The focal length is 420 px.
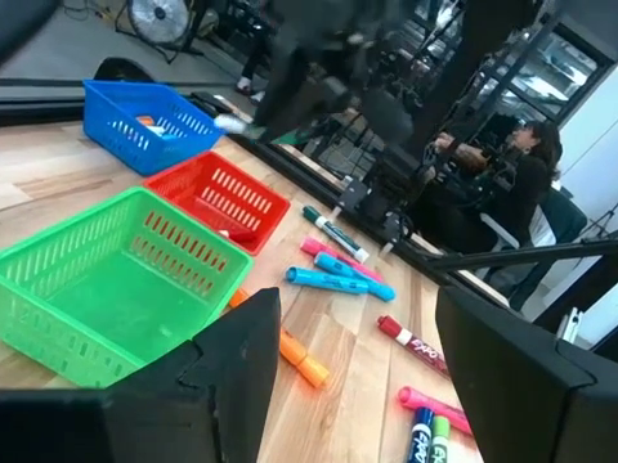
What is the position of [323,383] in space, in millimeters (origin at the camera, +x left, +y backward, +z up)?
(-13, -362, -133)

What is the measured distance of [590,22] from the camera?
11.409 feet

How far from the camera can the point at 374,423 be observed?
1.167ft

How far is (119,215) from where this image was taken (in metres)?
0.322

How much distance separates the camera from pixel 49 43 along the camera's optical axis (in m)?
2.886

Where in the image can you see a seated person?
(525,154)

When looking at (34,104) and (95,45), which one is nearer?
(34,104)

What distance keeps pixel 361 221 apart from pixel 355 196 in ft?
0.215

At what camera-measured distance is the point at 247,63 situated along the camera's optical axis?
4550mm

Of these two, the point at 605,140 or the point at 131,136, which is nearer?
the point at 131,136

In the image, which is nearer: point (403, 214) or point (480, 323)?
point (480, 323)

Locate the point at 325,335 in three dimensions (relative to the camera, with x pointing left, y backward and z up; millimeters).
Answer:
(-17, -421, -105)

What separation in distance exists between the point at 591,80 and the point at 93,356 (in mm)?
4410

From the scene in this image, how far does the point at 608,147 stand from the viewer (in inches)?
138.47

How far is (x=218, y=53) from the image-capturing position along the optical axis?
15.562ft

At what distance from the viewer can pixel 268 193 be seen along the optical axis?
489mm

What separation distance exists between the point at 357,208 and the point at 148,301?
1.488ft

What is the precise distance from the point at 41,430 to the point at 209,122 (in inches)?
22.56
